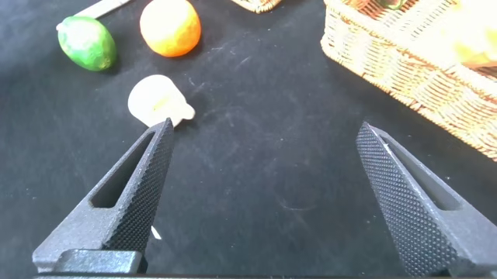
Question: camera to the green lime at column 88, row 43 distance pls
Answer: The estimated depth of the green lime at column 88, row 43 from the camera is 318mm.

